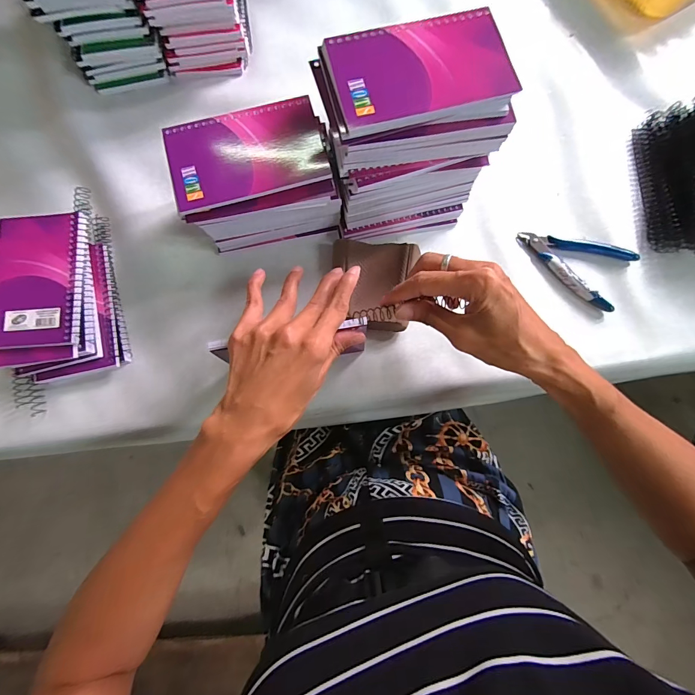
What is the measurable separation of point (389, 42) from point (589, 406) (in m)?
0.304

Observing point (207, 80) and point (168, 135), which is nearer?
point (168, 135)

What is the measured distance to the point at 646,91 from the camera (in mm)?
412

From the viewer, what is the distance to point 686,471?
255 millimetres

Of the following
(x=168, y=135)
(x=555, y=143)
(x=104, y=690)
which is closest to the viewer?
(x=104, y=690)

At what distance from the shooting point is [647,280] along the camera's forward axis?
0.379 meters

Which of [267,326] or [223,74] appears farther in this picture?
[223,74]

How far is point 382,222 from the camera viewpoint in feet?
1.213

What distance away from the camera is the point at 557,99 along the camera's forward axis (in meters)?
0.407

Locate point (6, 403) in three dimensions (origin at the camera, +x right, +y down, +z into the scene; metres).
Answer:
(-0.326, 0.053, 0.333)

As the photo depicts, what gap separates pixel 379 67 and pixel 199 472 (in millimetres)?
320

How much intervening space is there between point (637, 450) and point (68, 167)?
603 mm

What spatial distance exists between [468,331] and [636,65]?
0.449 metres

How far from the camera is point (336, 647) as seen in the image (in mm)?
218

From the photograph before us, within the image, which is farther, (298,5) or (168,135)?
(298,5)

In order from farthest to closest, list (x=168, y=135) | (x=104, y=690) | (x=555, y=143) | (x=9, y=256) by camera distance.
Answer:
(x=555, y=143) → (x=9, y=256) → (x=168, y=135) → (x=104, y=690)

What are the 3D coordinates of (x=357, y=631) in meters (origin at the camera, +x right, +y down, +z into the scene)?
(0.006, 0.179, 0.224)

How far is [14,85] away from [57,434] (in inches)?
16.10

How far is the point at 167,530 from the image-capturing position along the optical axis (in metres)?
0.247

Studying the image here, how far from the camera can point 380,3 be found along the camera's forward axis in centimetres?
43.7

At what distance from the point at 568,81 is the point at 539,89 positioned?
0.119ft

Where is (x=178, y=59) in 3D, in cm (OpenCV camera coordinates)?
(-19.6, -33.5, 40.2)

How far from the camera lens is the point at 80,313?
33.1 centimetres
